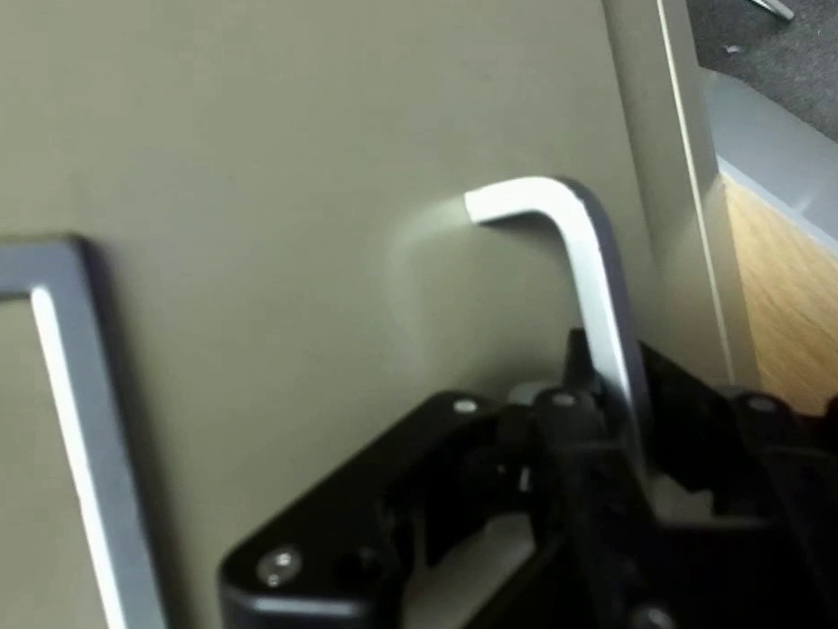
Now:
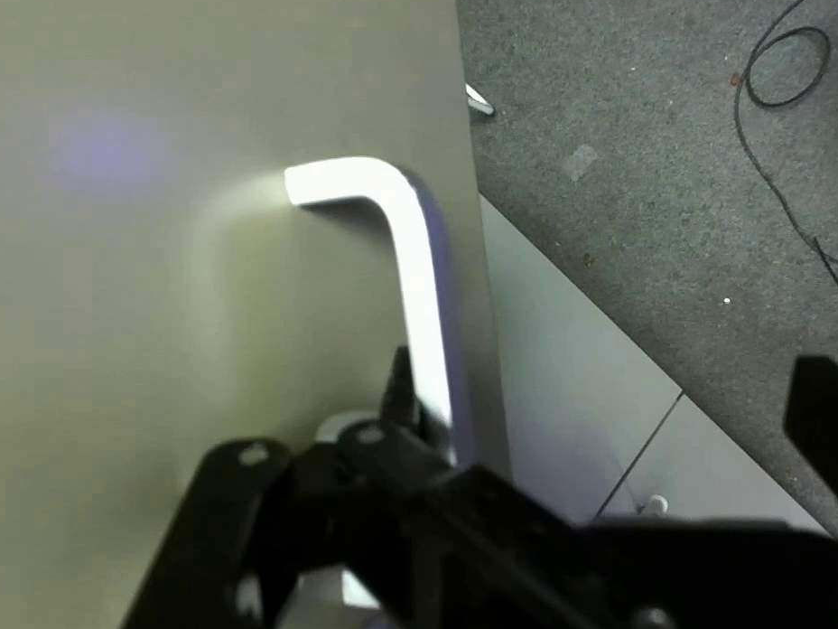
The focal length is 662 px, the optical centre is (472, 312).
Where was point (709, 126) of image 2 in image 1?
out of view
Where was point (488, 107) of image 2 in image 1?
[787, 9]
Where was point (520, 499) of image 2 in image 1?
on the gripper
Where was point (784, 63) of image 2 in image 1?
out of view
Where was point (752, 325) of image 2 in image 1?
out of view
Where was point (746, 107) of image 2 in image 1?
out of view
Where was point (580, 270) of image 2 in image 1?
out of view
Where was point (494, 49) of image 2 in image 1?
out of view
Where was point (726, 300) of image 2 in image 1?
out of view
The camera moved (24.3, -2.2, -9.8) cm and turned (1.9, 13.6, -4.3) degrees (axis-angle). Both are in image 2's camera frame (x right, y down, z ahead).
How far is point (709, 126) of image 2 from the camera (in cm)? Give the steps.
Match in image 1: out of view, so can't triangulate
Depth by eye ≈ 114.6 cm
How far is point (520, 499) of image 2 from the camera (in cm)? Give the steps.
Match in image 1: it moves with the camera, so can't triangulate
Depth by eye ≈ 9.2 cm
